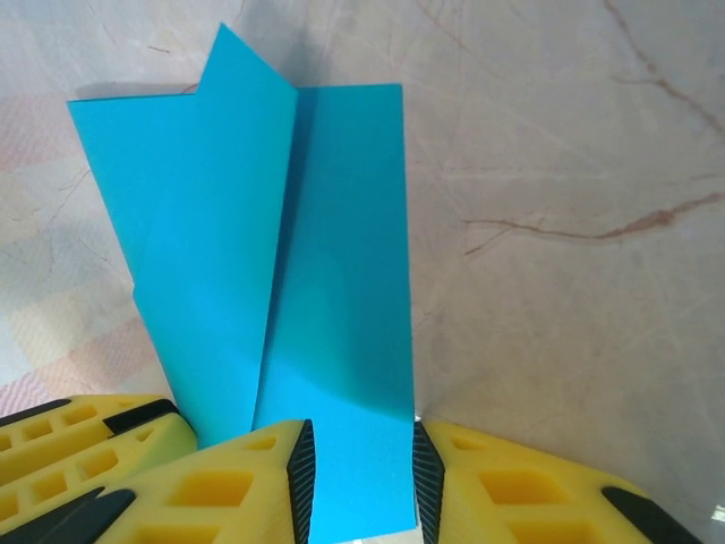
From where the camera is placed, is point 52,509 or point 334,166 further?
point 52,509

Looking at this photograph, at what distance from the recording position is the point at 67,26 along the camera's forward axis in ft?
0.34

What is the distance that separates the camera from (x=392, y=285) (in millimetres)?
79

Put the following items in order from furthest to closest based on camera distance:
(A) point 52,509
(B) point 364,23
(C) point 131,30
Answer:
(A) point 52,509
(C) point 131,30
(B) point 364,23

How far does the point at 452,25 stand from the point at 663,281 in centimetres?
4.1

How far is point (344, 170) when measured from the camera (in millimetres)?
74

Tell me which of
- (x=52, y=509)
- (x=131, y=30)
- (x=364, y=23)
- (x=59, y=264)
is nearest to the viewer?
(x=364, y=23)

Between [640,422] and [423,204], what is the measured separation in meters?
0.04

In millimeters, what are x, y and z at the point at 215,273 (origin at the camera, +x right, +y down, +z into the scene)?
(-34, 0, 106)

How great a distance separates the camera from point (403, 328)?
0.08 m

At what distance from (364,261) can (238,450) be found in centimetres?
3.9

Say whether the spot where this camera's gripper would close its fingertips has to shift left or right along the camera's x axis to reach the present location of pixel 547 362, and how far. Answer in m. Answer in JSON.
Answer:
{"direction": "right", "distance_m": 0.028}

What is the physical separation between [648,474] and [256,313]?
0.08 metres

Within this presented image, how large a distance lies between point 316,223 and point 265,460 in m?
0.04

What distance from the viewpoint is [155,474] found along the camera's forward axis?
67 mm

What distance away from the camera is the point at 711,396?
5.6 cm

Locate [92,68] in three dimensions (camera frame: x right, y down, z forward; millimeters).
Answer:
(-63, -49, 105)

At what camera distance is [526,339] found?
0.225 ft

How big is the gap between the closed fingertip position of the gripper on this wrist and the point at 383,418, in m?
0.006

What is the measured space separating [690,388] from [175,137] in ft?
0.33

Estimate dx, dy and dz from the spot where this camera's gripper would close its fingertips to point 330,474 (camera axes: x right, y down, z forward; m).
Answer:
(-0.009, 0.018, 0.024)

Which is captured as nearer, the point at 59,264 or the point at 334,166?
the point at 334,166

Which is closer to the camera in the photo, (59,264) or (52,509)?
(52,509)

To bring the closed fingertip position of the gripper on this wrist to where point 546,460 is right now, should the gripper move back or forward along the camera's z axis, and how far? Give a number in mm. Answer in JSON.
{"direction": "back", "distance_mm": 23}

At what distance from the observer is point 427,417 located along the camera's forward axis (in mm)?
89

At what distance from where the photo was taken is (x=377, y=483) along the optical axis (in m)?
0.11

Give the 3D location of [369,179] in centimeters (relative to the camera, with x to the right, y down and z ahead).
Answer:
(0.2, -1.5, 7.2)
